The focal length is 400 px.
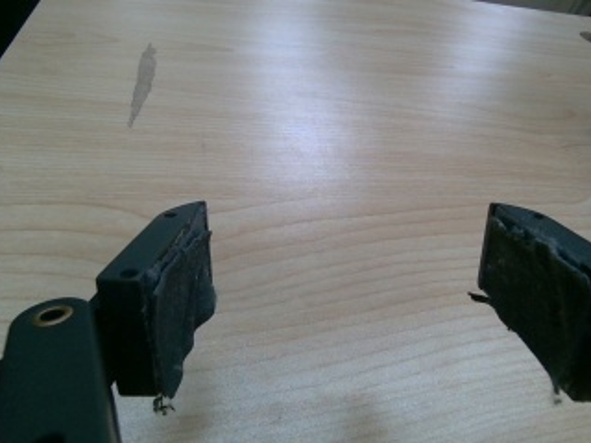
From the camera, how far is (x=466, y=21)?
405 millimetres

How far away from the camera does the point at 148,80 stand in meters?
0.233

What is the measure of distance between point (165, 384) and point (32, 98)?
0.639ft

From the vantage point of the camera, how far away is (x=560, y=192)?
219mm

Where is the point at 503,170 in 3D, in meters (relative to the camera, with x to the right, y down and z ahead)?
(0.119, -0.029, 0.225)

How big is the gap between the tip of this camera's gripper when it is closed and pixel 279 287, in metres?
0.043

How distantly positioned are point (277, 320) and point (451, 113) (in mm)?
197

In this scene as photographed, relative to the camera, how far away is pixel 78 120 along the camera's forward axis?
0.198 meters

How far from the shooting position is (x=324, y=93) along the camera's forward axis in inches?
10.02

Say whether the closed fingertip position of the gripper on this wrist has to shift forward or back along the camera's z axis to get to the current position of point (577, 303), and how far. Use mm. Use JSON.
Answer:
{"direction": "back", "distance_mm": 44}

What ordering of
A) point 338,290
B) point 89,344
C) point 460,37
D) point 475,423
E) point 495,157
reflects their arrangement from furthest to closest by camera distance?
1. point 460,37
2. point 495,157
3. point 338,290
4. point 475,423
5. point 89,344

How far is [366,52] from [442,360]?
0.248 m

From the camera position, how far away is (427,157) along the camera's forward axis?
0.729 ft

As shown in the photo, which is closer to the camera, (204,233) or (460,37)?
(204,233)

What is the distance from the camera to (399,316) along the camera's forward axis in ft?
0.484

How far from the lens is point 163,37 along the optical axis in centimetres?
27.2

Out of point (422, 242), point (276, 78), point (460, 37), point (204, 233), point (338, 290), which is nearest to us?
point (204, 233)

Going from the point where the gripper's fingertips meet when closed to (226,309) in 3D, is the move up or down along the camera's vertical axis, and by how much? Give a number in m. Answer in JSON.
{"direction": "down", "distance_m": 0.023}

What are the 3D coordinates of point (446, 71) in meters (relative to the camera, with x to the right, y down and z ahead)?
(0.118, -0.118, 0.310)

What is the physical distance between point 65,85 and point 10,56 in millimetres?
45

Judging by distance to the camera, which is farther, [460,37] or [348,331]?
[460,37]

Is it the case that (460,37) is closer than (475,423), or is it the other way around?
(475,423)

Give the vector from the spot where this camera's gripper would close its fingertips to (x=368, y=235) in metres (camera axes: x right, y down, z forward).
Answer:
(0.019, -0.002, 0.061)

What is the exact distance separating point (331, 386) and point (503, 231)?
0.234 feet

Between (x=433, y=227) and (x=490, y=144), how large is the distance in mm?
97

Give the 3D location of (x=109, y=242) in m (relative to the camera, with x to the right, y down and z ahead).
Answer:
(-0.069, 0.008, 0.152)

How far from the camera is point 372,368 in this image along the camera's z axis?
132 mm
